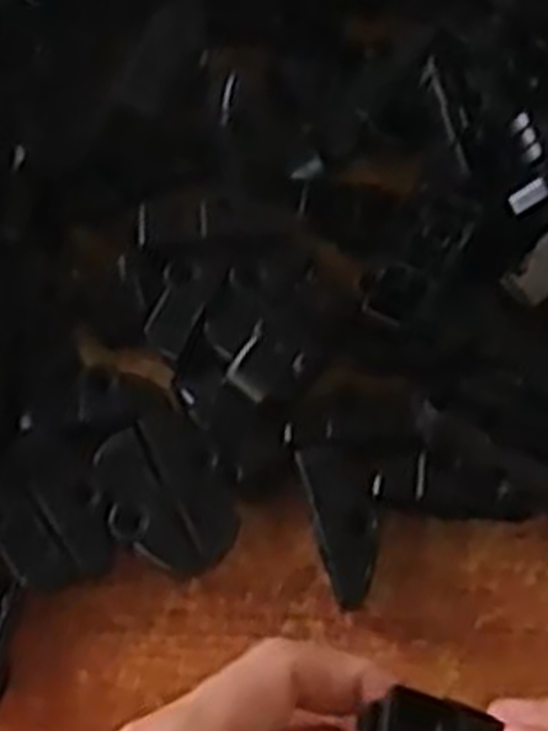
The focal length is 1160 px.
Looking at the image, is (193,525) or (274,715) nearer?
(274,715)

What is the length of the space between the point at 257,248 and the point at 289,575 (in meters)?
0.102

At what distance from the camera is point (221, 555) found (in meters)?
0.359

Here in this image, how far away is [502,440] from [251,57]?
6.34 inches

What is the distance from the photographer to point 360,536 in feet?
1.132

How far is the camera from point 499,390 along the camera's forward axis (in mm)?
360

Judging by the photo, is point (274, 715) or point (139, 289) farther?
point (139, 289)

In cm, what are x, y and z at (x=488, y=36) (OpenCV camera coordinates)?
(7.6, -11.7, 40.5)

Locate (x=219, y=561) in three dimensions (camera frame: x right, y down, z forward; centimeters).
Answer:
(-1.6, 5.8, 36.0)

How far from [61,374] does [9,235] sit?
4.8 centimetres

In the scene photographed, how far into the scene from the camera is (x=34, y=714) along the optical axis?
13.70 inches

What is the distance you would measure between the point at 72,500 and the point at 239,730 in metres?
0.098

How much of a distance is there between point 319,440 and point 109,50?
157mm

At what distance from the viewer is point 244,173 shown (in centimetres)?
38.2

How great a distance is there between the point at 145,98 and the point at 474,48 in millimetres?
119

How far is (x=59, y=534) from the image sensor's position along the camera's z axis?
0.347 meters

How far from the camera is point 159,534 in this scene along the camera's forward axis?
13.67 inches

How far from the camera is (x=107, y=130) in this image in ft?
1.287

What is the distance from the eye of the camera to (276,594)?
357 mm

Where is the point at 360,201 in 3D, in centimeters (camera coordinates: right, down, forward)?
(2.9, -5.4, 38.2)
